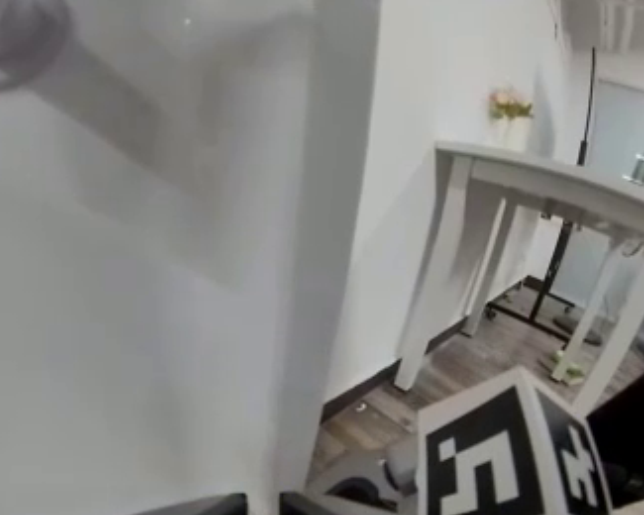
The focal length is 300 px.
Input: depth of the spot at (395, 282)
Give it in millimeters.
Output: 794 millimeters.
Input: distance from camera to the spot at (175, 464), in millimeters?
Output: 90 millimeters.
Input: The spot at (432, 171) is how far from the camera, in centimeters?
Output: 79.3 centimeters.
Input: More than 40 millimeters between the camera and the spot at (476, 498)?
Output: Yes.
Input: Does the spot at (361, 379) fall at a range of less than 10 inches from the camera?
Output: No.
